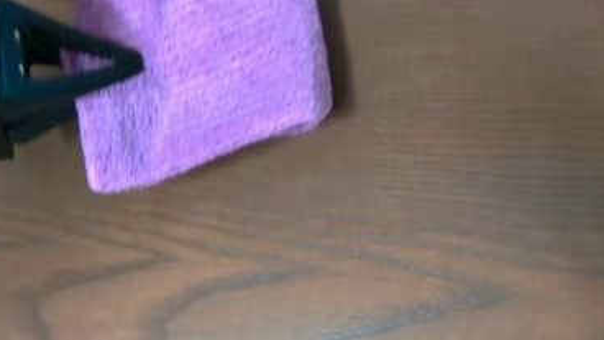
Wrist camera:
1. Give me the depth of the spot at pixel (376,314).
Approx. 267 mm
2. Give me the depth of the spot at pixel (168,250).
Approx. 327 mm
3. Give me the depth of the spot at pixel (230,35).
Approx. 325 mm
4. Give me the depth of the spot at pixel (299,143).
Approx. 318 mm
